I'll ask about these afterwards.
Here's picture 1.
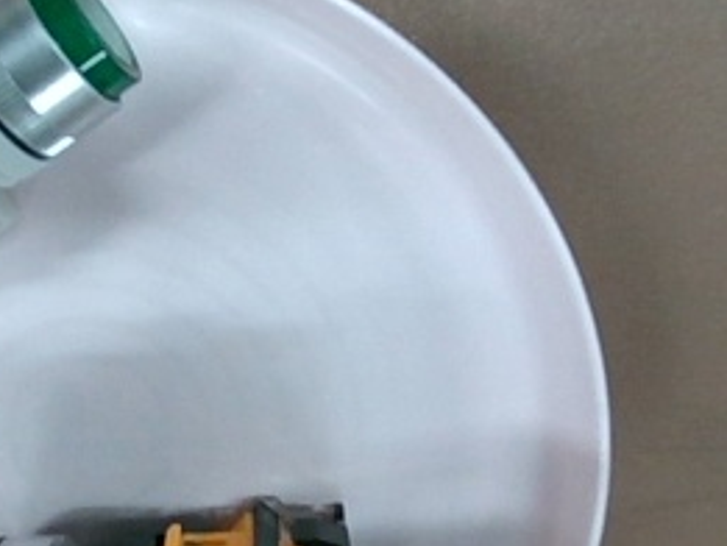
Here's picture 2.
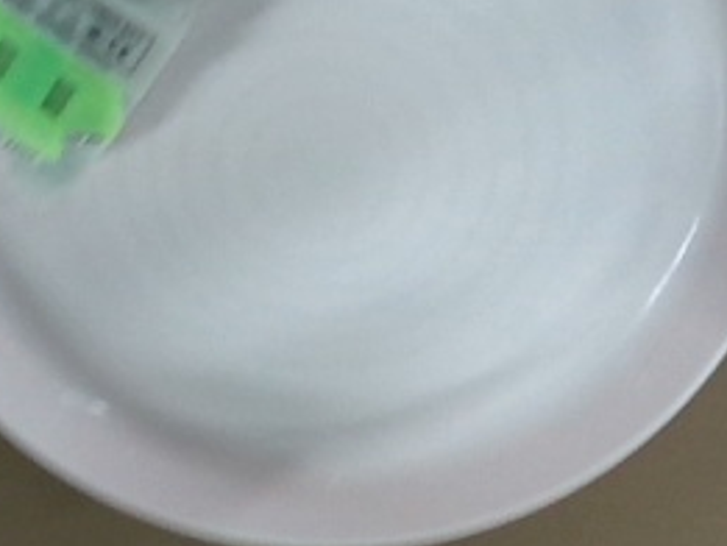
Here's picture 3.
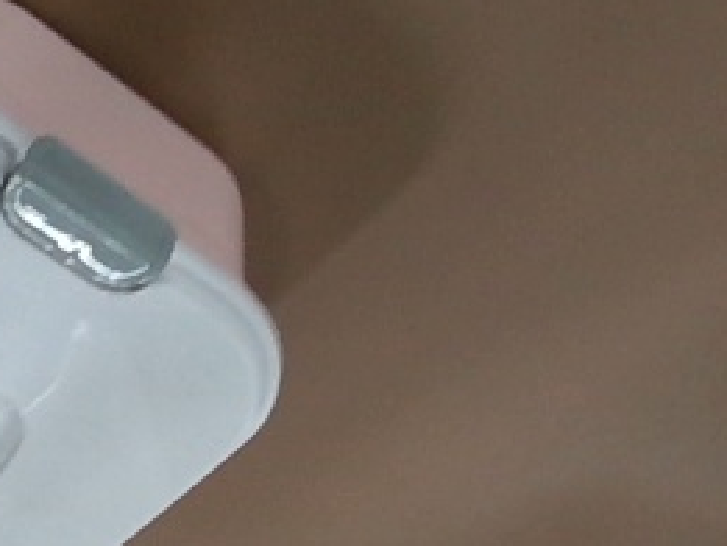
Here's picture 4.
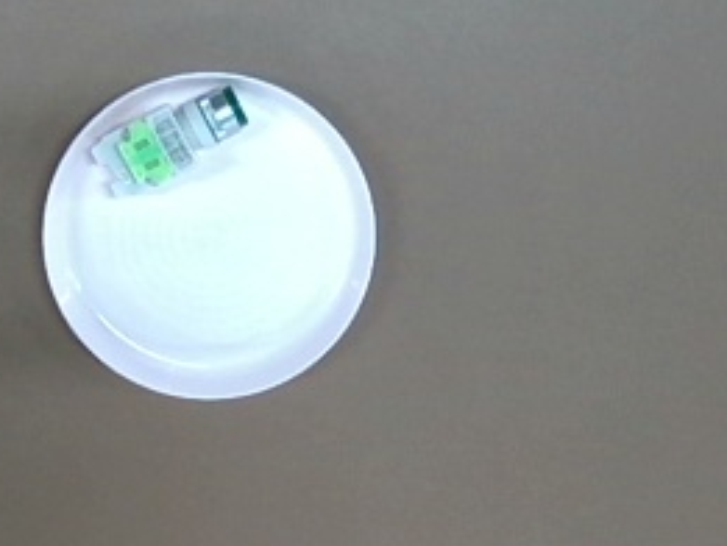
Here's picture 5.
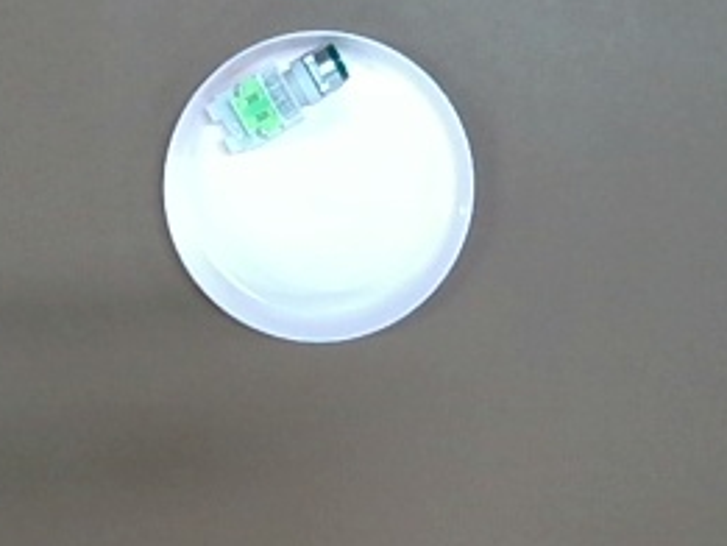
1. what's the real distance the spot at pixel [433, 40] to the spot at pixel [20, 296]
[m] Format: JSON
{"answer_m": 0.299}
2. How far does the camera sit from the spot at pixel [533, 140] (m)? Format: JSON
{"answer_m": 0.664}
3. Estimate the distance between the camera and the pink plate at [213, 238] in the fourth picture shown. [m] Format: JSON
{"answer_m": 0.613}
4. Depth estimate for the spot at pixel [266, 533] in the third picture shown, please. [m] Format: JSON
{"answer_m": 0.729}
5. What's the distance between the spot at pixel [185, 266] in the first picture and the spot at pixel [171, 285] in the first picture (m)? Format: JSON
{"answer_m": 0.005}
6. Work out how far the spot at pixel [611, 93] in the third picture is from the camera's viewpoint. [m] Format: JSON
{"answer_m": 0.538}
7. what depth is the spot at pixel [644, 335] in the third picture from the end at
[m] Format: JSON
{"answer_m": 0.629}
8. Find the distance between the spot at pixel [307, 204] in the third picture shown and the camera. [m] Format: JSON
{"answer_m": 0.574}
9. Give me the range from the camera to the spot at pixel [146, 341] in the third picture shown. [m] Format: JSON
{"answer_m": 0.424}
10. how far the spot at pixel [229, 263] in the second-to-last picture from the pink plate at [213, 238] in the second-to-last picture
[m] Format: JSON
{"answer_m": 0.017}
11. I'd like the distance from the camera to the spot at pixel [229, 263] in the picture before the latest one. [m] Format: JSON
{"answer_m": 0.617}
